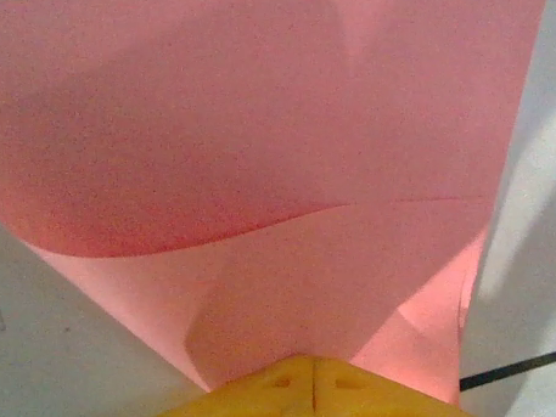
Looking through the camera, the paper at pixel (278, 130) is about 0.08 m away.
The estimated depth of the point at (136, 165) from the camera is 0.07 m.
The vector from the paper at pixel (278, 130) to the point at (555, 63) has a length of 0.08 m.
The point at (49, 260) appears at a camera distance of 0.07 m.
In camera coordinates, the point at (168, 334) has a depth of 0.08 m.
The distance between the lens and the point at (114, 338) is 0.07 m.
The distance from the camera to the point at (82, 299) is 0.07 m.
